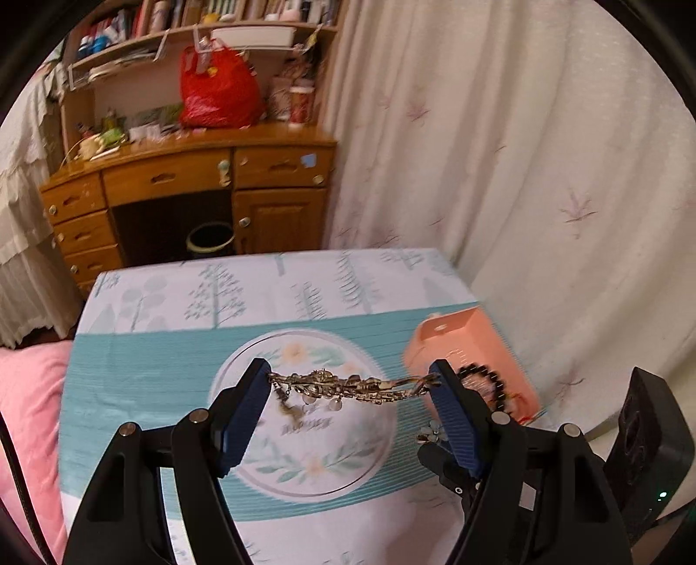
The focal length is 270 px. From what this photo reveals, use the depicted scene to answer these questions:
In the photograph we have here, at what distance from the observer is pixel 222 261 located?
0.394 metres

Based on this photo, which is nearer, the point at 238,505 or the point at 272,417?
the point at 238,505

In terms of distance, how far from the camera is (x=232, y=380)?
10.49 inches

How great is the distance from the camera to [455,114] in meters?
0.416

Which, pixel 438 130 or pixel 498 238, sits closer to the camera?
pixel 498 238

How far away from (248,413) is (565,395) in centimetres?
42.2

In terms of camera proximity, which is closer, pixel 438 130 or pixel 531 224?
pixel 531 224

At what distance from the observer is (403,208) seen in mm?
653

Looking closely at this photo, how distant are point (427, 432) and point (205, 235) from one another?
4.170 feet

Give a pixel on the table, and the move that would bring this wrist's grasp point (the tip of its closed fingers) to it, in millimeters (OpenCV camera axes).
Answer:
[143, 378], offset (-239, 64, 105)

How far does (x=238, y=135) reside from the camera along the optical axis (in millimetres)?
725

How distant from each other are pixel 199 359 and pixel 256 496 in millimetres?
168

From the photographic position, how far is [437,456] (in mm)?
135

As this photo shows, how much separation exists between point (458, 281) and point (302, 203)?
0.665 meters

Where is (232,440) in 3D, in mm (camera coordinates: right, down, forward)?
(-36, 46, 70)

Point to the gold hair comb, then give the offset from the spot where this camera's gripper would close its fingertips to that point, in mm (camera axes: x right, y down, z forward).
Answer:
(352, 387), offset (3, 8, -12)

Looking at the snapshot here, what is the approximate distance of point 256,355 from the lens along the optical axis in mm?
296

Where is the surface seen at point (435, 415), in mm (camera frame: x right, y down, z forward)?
(102, 140, 276)

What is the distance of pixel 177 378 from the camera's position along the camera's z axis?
0.821 ft
